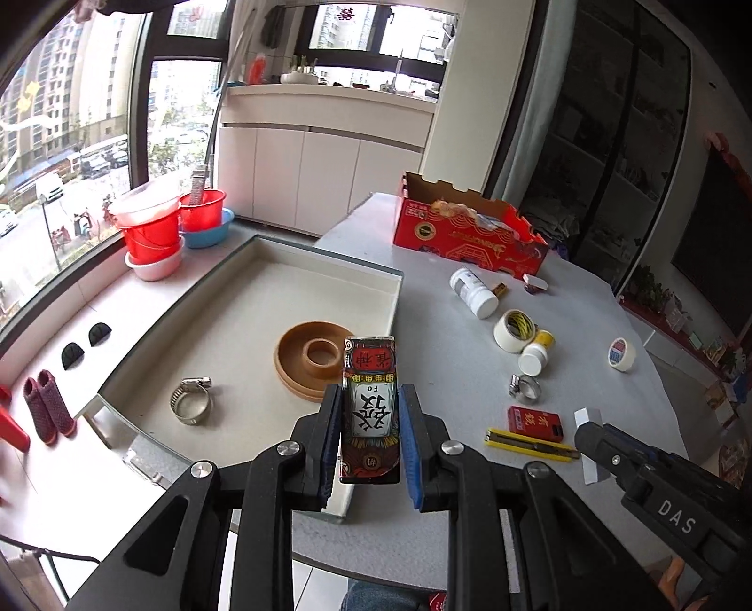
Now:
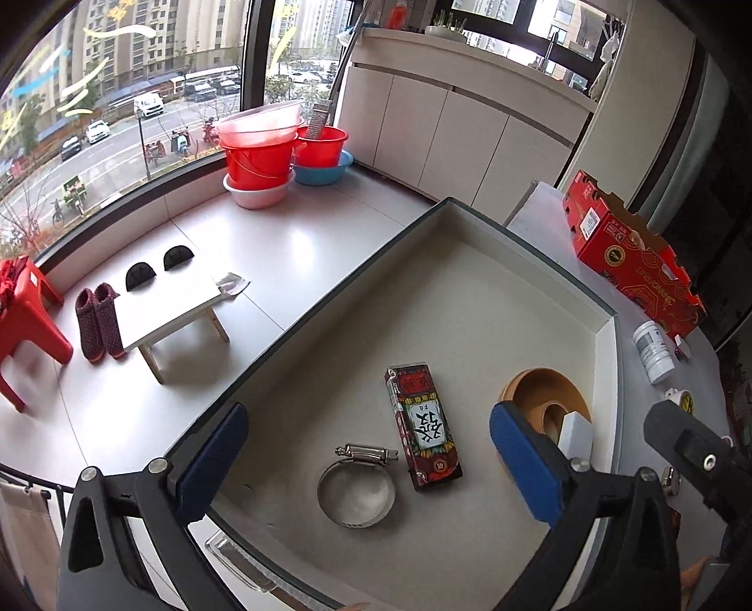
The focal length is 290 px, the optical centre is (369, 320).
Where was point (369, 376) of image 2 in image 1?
[200, 350]
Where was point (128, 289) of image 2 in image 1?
[65, 368]
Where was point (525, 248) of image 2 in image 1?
[313, 251]
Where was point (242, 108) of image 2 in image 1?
[132, 186]
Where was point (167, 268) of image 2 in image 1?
[93, 344]
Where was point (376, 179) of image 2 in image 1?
[257, 229]
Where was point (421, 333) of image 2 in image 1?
[232, 322]
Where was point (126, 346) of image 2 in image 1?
[73, 416]
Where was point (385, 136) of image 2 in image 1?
[258, 187]
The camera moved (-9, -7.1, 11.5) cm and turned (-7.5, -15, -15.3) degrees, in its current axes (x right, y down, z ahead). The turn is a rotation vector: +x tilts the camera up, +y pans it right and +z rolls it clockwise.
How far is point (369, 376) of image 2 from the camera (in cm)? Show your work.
Same point in image 1: (200, 350)
Lens distortion: too large to triangulate
Depth ≈ 15.8 cm
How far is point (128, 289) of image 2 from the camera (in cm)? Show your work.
Same point in image 1: (65, 368)
Lens distortion: too large to triangulate
Depth ≈ 54.2 cm
